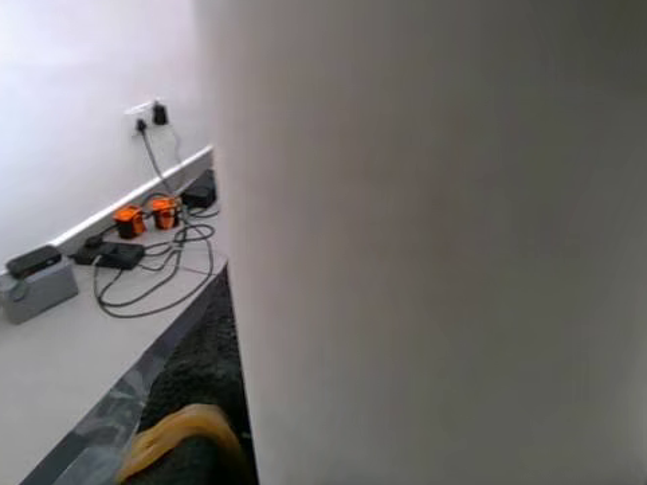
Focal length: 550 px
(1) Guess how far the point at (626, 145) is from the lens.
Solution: 4.1 cm
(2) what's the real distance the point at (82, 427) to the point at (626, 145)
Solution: 29.7 cm
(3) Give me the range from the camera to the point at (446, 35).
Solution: 3.9 cm
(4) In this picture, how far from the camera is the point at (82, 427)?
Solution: 28.1 cm
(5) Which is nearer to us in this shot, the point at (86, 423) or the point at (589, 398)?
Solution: the point at (589, 398)
